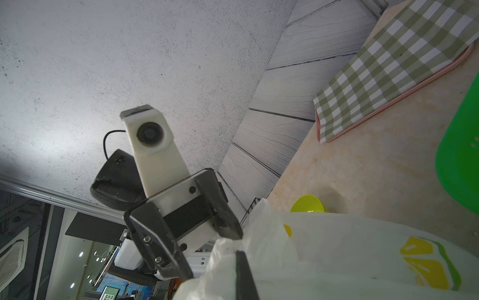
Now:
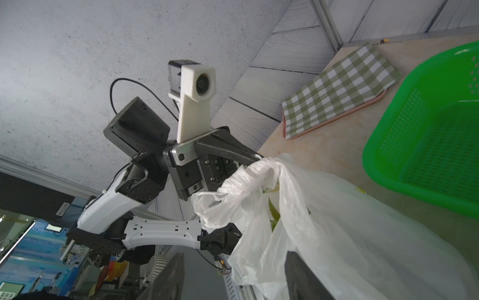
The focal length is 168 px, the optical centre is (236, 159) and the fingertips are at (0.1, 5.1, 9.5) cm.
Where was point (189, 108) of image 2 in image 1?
[147, 162]
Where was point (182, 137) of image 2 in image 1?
[149, 192]
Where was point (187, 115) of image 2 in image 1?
[147, 170]
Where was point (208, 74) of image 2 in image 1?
[154, 121]
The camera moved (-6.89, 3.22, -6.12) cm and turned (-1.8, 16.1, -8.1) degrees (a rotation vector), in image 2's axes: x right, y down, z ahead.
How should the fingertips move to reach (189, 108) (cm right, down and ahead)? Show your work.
Same point in image 1: (147, 162)
Lens distortion: small
Without the rotation = (147, 162) rotated by (1.8, -16.1, 8.1) degrees = (75, 137)
Disparity in x = 75 - 189 = -114 px
Pixels from centre = 75 - 236 = -161 px
Depth = (focal length * move right - pixels from centre * move ahead) / disparity = (168 * (-6.89) - (-161) * (-6.12)) / (-114) = (-1157.52 - 985.32) / (-114) = -2142.84 / (-114) = 18.8 cm
Right of the camera: about -5.2 cm
Down from the camera: about -5.3 cm
Offset = (right, down, depth) - fingertips = (-5.2, -5.3, 18.8) - (0.1, 5.1, 9.5) = (-5.3, -10.4, 9.3) cm
If I closed now, would that point be between the fingertips? no
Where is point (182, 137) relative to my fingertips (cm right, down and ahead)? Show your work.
Same point in image 1: (149, 192)
Lens distortion: small
Without the rotation = (149, 192) rotated by (1.8, -16.1, 8.1) degrees = (73, 174)
Disparity in x = 73 - 182 = -109 px
Pixels from centre = 73 - 236 = -163 px
Depth = (focal length * move right - pixels from centre * move ahead) / disparity = (168 * (-6.89) - (-163) * (-6.12)) / (-109) = (-1157.52 - 997.56) / (-109) = -2155.08 / (-109) = 19.8 cm
Right of the camera: about -6.3 cm
Down from the camera: about -2.4 cm
Offset = (right, down, depth) - fingertips = (-6.3, -2.4, 19.8) - (0.1, 5.1, 9.5) = (-6.4, -7.5, 10.3) cm
If I closed now, would that point be between the fingertips? no
